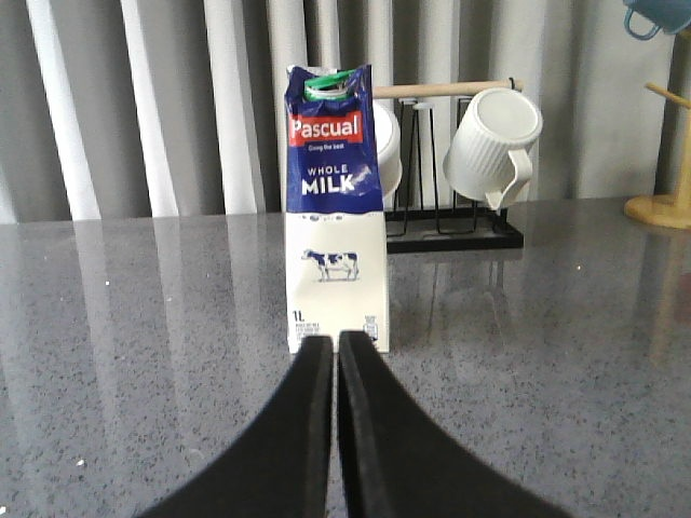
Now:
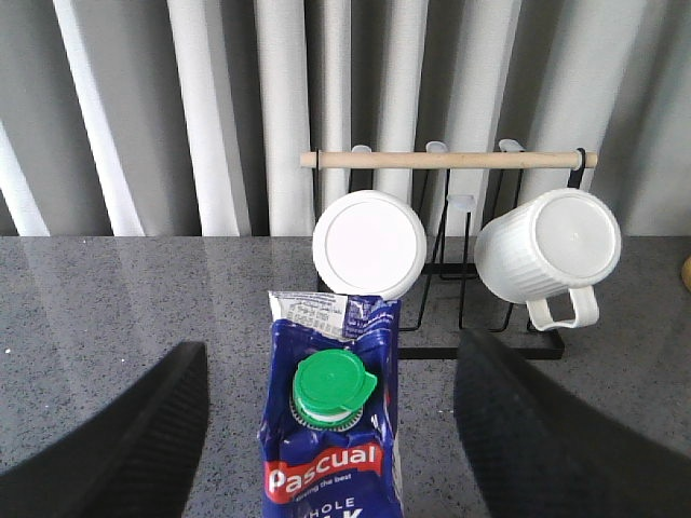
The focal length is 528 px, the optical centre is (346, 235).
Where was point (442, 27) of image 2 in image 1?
[406, 30]
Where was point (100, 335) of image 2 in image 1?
[146, 253]
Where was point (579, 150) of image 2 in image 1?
[509, 79]
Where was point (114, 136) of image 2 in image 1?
[161, 122]
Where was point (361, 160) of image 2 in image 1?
hidden
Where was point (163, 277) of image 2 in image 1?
[195, 230]
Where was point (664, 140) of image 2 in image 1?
[590, 114]
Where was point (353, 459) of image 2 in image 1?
[344, 131]
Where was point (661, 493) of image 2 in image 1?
on the gripper
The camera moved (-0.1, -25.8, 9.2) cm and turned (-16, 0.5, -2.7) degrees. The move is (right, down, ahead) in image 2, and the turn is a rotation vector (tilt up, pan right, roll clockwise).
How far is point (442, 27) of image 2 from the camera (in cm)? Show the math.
In image 1: (406, 30)
Lens distortion: small
With the camera's turn undone = (406, 30) rotated by (16, -0.5, 2.7) degrees = (426, -162)
Shift in y = -162 - 27 = -189 px
Pixels from centre = -162 - 235 = -397 px
Depth = (focal length · move down - pixels from centre · move ahead) / shift = (528 · (-25.8) - (-397) · 9.2) / (-189) = (-13622.4 - (-3652.4)) / (-189) = -9970 / (-189) = 52.8 cm
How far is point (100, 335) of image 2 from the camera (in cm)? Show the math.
In image 1: (146, 253)
Lens distortion: small
With the camera's turn undone = (146, 253) rotated by (16, -0.5, 2.7) degrees = (137, 93)
Shift in y = 93 - 335 = -242 px
Pixels from centre = 93 - 235 = -142 px
Depth = (focal length · move down - pixels from centre · move ahead) / shift = (528 · (-25.8) - (-142) · 9.2) / (-242) = (-13622.4 - (-1306.4)) / (-242) = -12316 / (-242) = 50.9 cm
